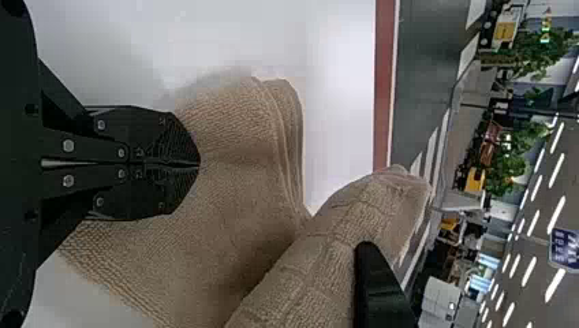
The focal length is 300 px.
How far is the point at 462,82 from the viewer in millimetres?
4983

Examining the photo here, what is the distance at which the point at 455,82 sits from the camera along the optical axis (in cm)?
457.0

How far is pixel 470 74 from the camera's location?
17.843ft

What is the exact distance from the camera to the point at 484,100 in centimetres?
591.5
